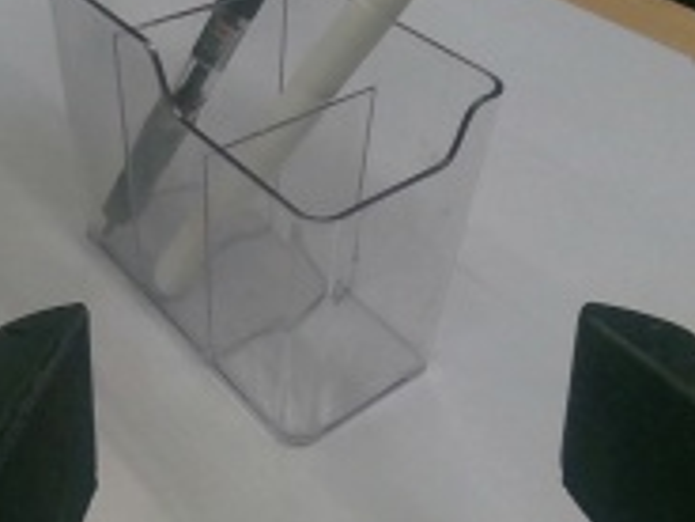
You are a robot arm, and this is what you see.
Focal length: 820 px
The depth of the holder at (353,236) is 7.5 in.
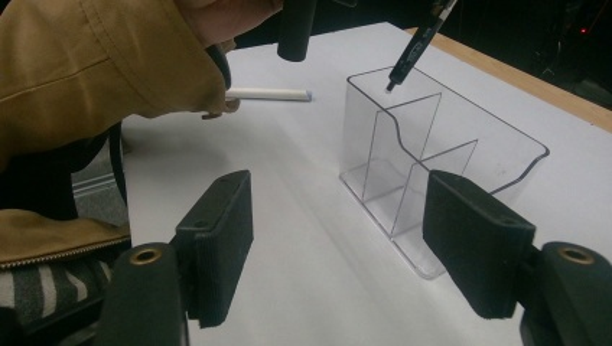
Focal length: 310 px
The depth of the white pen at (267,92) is 15.9 in.
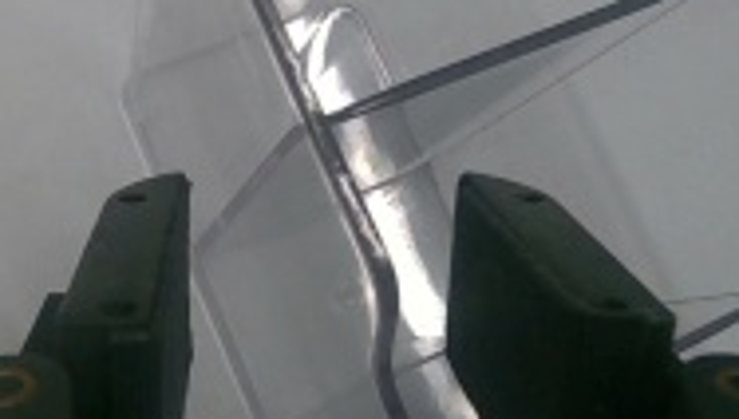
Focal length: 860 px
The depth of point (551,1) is 8.8 in.
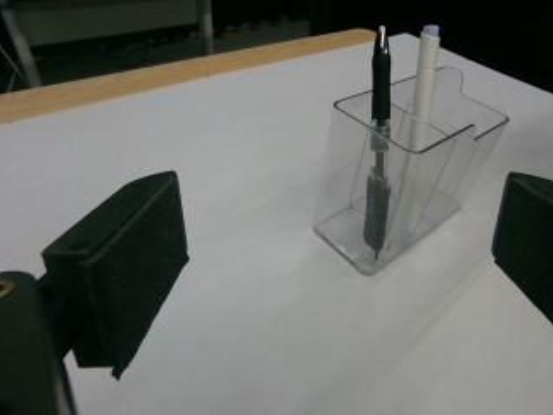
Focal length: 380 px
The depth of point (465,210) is 12.1 in.
